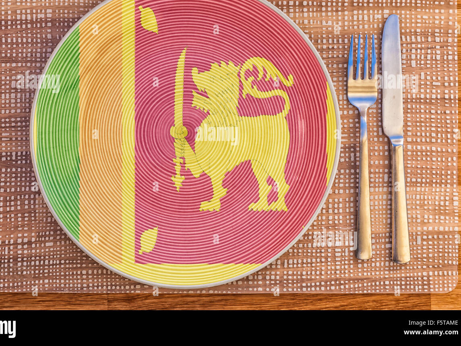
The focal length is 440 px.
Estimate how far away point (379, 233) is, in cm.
40.3
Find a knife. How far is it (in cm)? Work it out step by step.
Location: (394, 133)
Edge pixels: (390, 16), (401, 264)
Size in the image = √((401 - 390)² + (264 - 16)²) = 248 px
Actual size ≈ 22.5 cm
Depth = focal length · actual size / size in the image = 440 · 22.5 / 248 = 39.9 cm
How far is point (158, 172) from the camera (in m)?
0.397
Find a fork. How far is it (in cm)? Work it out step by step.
Location: (363, 102)
Edge pixels: (360, 36), (363, 259)
Size in the image = √((363 - 360)² + (259 - 36)²) = 223 px
Actual size ≈ 20.2 cm
Depth = focal length · actual size / size in the image = 440 · 20.2 / 223 = 39.9 cm
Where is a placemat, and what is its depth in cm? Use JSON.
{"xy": [333, 231], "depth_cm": 40.2}
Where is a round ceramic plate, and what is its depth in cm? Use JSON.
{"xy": [185, 133], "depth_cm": 39.9}
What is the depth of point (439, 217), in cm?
40.6
